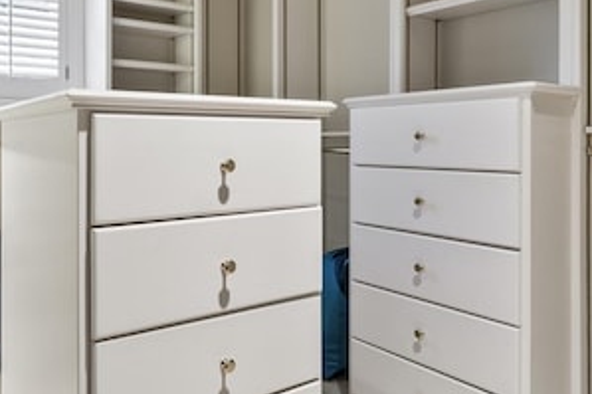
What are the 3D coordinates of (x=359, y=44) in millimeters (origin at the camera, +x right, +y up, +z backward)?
(299, 782, -2866)

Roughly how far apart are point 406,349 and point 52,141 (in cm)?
147

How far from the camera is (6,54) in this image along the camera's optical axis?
2.45m

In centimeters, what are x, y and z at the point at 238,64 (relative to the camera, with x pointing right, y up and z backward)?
(-39, 88, -355)

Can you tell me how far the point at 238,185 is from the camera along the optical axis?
111 cm

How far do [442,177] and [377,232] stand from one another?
331 mm

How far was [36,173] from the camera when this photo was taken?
1052 millimetres

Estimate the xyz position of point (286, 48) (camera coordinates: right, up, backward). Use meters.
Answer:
(-0.07, 0.81, -2.98)

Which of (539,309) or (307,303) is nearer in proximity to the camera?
(307,303)

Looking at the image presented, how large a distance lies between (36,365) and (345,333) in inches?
65.9

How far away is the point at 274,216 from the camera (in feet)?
3.87

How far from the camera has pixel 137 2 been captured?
270cm

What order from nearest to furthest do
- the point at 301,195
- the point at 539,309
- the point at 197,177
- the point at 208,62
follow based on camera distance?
the point at 197,177 < the point at 301,195 < the point at 539,309 < the point at 208,62

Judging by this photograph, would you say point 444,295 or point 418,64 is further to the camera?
point 418,64

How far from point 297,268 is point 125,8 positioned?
2.32 meters

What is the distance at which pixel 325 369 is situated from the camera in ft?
8.31

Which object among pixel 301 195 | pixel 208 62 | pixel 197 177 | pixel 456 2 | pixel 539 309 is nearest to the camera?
pixel 197 177

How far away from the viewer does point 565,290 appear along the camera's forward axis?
73.5 inches

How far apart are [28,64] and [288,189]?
2.00 metres

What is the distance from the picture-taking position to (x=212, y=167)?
105 cm

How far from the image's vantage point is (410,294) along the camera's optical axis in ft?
6.60

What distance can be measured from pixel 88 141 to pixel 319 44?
2.33 m

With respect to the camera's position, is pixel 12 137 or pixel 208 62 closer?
pixel 12 137
